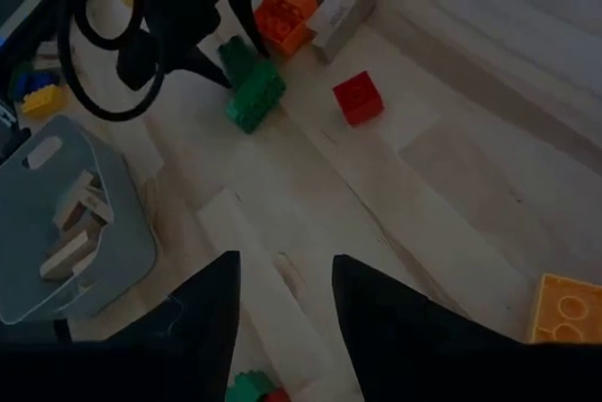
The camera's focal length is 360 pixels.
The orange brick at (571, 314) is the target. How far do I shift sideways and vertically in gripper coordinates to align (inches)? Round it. right: 7 in, down: 3 in
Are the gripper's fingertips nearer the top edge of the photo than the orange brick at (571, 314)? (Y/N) Y
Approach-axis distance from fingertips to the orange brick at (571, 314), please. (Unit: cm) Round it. 7 cm
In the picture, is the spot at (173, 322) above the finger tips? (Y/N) N
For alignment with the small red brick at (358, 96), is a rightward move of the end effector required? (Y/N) Y
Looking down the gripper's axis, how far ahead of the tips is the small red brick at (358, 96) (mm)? 218 mm
